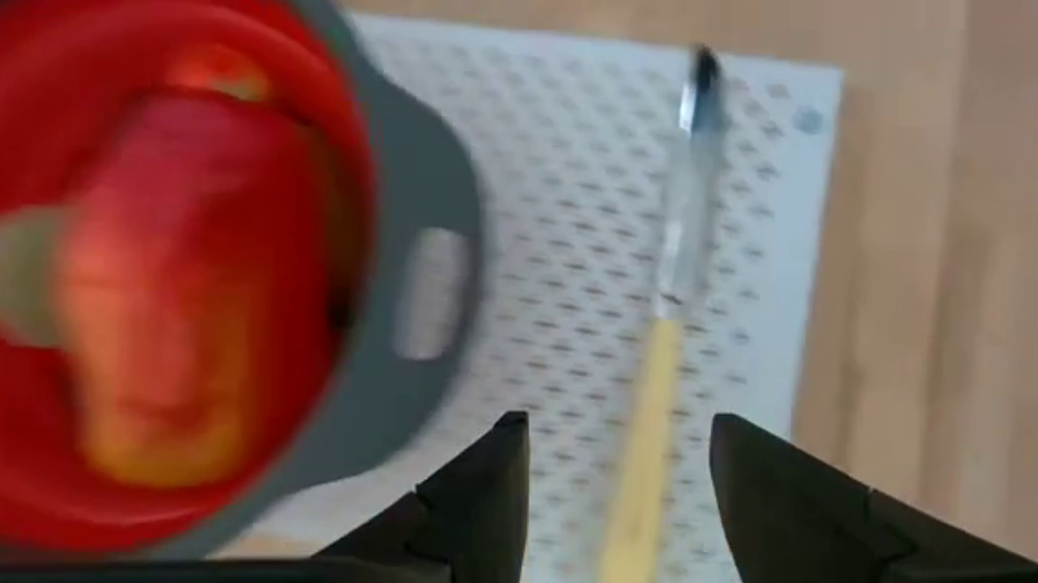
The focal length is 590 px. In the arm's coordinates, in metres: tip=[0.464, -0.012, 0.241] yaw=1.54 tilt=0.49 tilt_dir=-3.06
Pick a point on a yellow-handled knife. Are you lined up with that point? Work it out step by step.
Yellow-handled knife: pixel (658, 404)
Where the gripper would land: (611, 424)
Offset right in the image: about 0.018 m
Offset up in the image: about 0.008 m
Image right, in the arm's axes = (cos(yaw), sin(yaw)) = (cos(1.54), sin(1.54)) = (0.031, 1.000)
Image up, in the arm's axes = (-sin(yaw), cos(yaw)) = (-1.000, 0.031)
Move = offset right * image right + offset up * image up = 0.018 * (0.031, 1.000) + 0.008 * (-1.000, 0.031) = (-0.007, 0.018) m
New position = tip + move = (0.464, -0.012) + (-0.007, 0.018) = (0.457, 0.006) m
Distance to move = sqrt((-0.007)^2 + 0.018^2) = 0.019 m
Lined up (within 0.02 m)? 0.019 < 0.02, so yes
